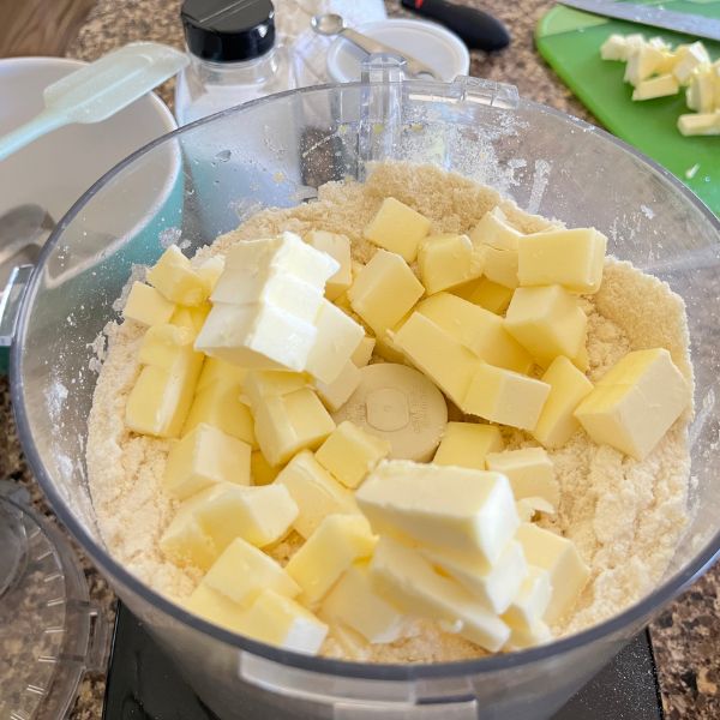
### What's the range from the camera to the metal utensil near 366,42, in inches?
Its depth is about 28.1 inches.

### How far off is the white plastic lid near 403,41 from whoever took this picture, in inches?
The white plastic lid near 403,41 sits about 29.0 inches away.

